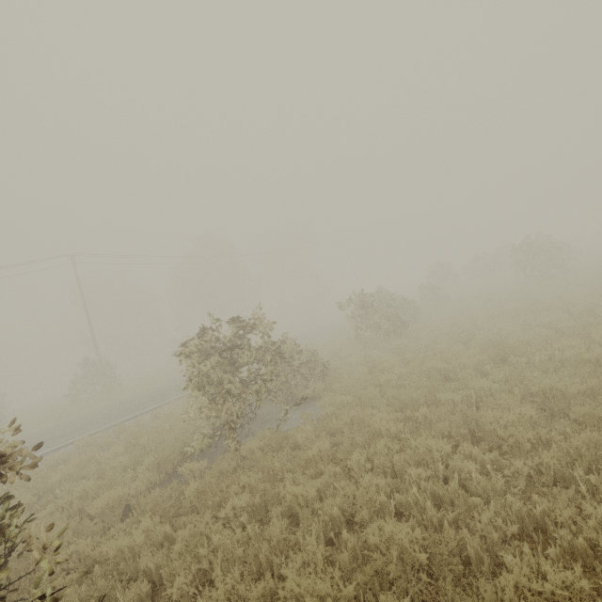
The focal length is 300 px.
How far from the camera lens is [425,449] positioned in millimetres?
5035

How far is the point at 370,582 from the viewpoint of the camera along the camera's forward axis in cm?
318

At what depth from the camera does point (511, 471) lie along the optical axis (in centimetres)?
440

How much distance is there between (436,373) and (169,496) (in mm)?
7677

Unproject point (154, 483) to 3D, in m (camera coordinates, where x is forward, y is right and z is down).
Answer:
(7.68, -3.73, 4.67)

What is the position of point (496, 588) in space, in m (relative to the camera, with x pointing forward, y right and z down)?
(3.00, 1.94, 2.86)

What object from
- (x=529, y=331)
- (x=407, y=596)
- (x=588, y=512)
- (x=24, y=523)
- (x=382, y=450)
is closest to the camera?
(x=407, y=596)

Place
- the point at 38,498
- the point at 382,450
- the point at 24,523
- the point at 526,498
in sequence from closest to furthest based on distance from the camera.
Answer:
the point at 24,523 < the point at 526,498 < the point at 382,450 < the point at 38,498

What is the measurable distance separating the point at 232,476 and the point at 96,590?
243cm

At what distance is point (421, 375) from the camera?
9148 mm

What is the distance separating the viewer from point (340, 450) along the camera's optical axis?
5.89m

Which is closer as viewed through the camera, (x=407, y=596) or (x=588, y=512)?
(x=407, y=596)

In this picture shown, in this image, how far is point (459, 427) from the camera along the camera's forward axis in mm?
6059

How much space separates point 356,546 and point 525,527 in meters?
2.09

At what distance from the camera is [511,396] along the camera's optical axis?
21.0ft

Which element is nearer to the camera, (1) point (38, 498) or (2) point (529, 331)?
(1) point (38, 498)

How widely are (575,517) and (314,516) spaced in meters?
3.33

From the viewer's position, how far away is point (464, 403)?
279 inches

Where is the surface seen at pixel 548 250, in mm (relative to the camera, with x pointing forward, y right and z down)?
(21391, 17614, -3576)

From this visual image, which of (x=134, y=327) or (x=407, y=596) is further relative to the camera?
(x=134, y=327)
